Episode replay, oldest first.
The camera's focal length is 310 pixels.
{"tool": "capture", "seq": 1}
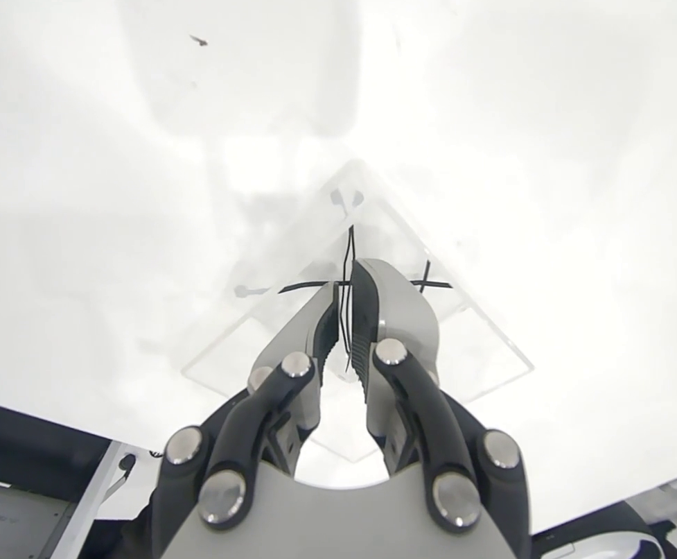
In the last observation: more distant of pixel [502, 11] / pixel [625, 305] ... Pixel [625, 305].
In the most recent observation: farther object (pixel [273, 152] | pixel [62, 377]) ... Pixel [62, 377].
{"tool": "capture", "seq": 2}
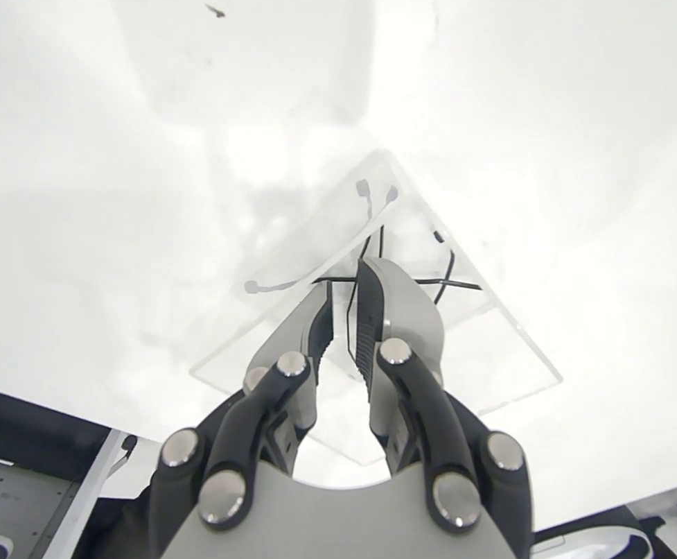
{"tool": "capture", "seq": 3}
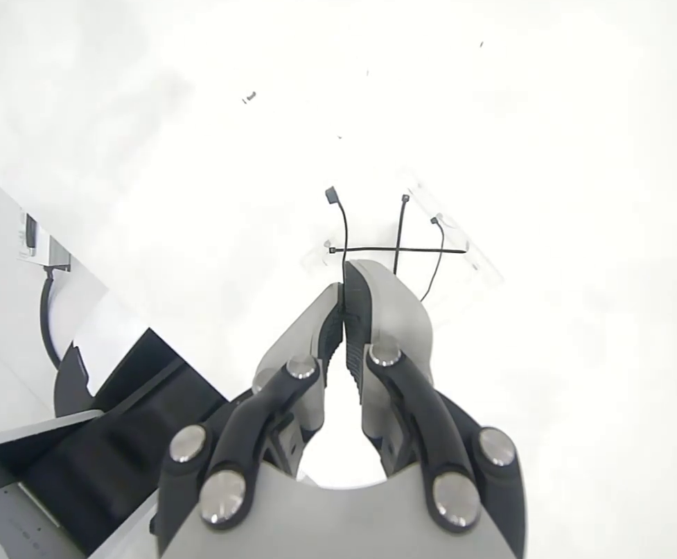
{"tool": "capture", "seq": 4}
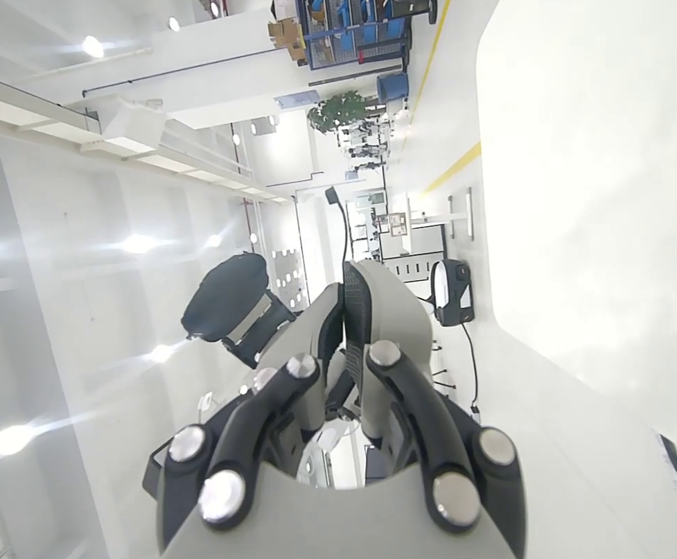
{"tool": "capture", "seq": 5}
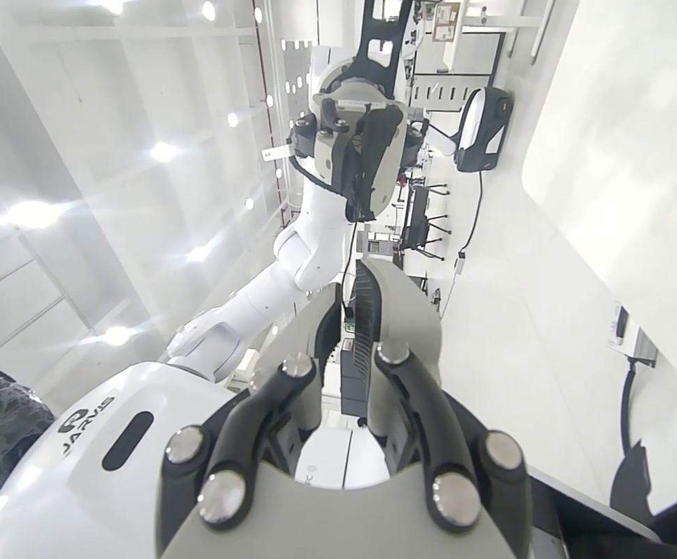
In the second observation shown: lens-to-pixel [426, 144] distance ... 10 cm.
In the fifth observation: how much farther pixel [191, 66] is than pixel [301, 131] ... 470 cm.
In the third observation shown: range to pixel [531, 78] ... 20 cm.
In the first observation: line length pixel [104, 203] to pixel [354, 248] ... 10 cm.
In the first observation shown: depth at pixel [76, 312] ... 15 cm.
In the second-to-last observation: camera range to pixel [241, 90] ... 434 cm.
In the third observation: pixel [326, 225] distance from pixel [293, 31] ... 14 cm.
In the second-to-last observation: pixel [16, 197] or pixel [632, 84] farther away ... Pixel [16, 197].
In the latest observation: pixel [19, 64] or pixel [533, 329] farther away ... Pixel [19, 64].
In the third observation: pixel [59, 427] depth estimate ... 51 cm.
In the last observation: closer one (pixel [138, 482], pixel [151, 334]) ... Pixel [138, 482].
